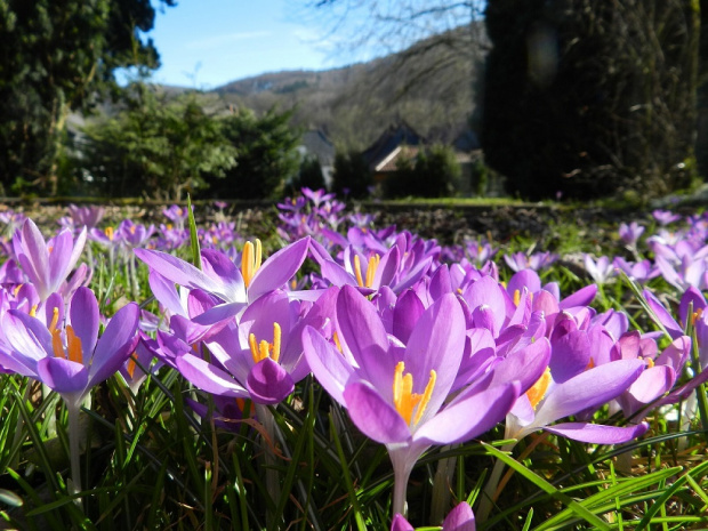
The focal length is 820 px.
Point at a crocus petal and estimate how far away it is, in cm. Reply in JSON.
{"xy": [588, 389], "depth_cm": 20.5}
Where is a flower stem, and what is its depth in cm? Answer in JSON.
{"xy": [270, 456], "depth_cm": 21.1}
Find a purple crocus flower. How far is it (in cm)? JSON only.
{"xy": [405, 381], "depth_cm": 20.3}
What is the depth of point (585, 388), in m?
0.205
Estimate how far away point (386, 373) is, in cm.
20.5
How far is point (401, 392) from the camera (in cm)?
20.3
